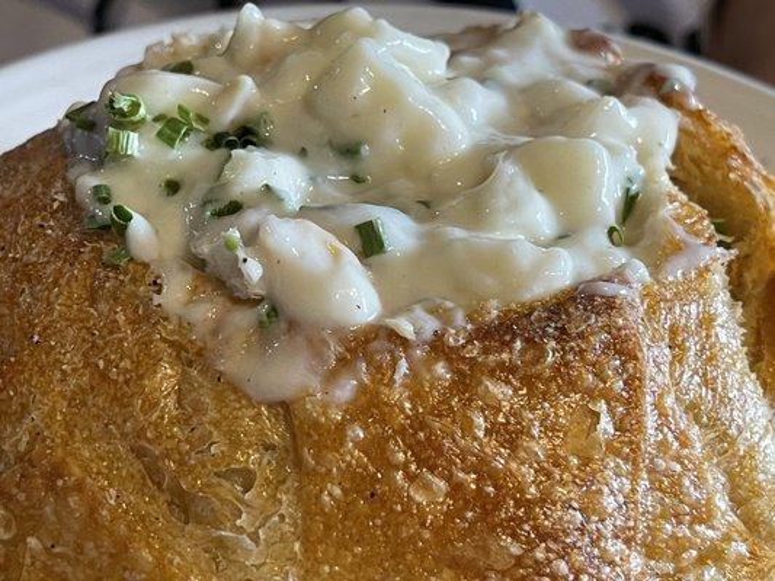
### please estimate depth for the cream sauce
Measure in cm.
25.3

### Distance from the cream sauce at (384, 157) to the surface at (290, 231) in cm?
2.8

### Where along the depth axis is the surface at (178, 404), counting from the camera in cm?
23.3

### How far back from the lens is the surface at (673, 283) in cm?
24.7

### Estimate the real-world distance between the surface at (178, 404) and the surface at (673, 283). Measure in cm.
7.7

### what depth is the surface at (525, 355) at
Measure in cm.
23.5

